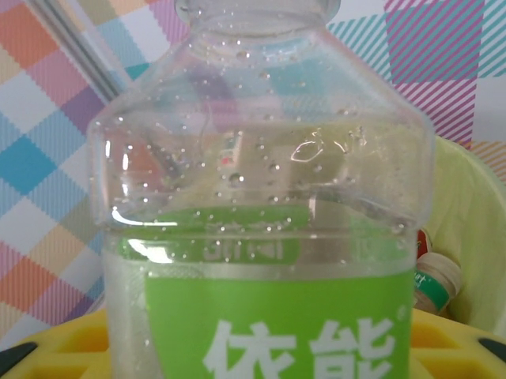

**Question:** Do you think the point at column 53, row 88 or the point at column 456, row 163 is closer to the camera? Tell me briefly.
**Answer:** Going with the point at column 456, row 163.

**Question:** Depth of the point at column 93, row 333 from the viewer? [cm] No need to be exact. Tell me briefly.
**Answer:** Roughly 7 cm.

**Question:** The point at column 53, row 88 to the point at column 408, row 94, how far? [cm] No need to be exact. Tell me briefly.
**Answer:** They're about 66 cm apart.

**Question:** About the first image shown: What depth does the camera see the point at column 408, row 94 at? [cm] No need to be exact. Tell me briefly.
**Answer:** It's 39 cm away.

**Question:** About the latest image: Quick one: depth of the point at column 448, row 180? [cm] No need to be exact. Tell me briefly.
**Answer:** Estimated at 24 cm.

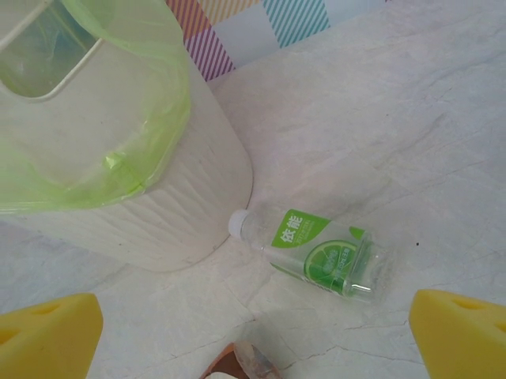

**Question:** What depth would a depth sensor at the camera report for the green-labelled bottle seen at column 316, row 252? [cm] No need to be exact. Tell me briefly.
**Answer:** About 26 cm.

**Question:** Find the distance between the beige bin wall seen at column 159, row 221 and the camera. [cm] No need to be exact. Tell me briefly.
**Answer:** The beige bin wall seen at column 159, row 221 sits about 29 cm away.

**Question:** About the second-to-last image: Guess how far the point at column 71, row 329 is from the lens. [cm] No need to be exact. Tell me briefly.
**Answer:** 7 cm.

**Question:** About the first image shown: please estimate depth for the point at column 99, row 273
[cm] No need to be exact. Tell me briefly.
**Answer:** Depth: 76 cm.

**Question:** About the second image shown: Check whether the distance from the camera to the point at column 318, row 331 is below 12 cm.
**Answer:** No

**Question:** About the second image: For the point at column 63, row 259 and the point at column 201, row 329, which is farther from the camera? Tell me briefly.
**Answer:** The point at column 63, row 259 is further.

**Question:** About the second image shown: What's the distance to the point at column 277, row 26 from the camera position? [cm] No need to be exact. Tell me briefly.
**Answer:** The depth is 50 cm.

